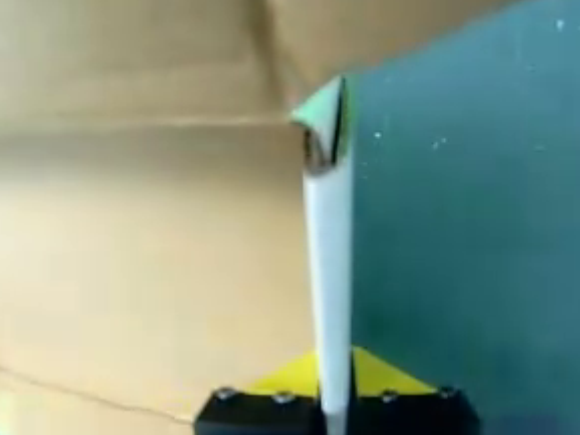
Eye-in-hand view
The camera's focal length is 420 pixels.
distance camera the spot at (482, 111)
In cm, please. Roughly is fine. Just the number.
16

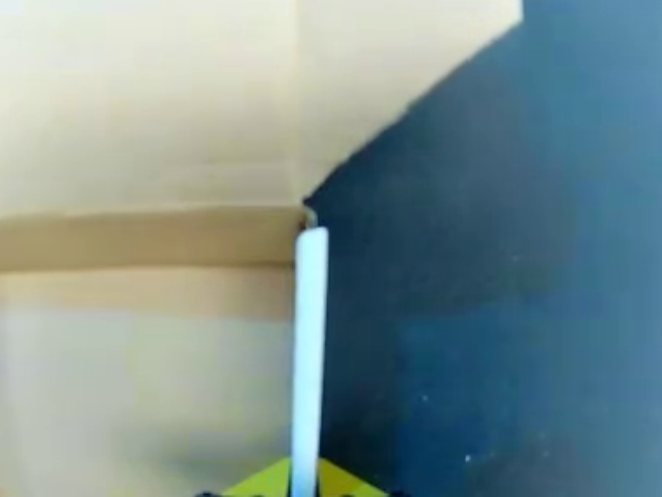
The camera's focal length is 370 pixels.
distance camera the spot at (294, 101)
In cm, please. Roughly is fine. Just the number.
11

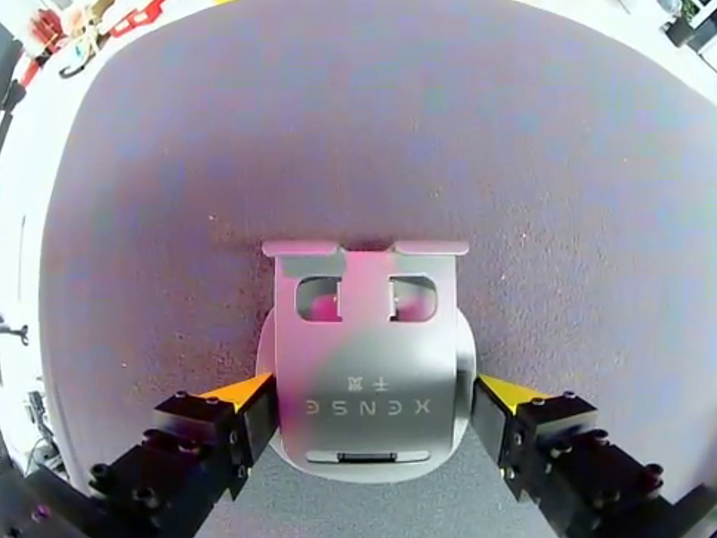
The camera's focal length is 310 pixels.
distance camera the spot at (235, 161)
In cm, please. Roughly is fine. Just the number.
12

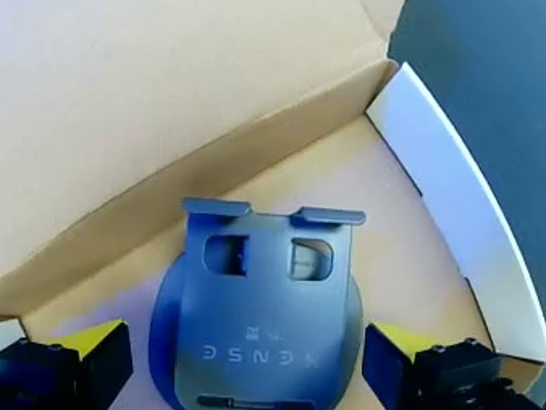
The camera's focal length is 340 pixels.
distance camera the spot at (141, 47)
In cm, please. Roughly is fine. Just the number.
8

